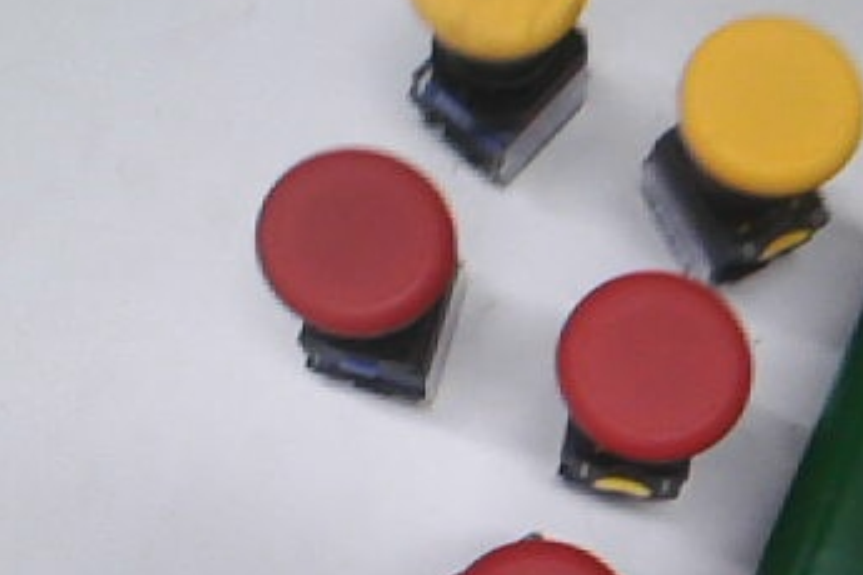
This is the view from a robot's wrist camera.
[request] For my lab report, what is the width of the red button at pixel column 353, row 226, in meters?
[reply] 0.04 meters
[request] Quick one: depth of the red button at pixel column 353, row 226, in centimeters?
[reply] 24 centimeters
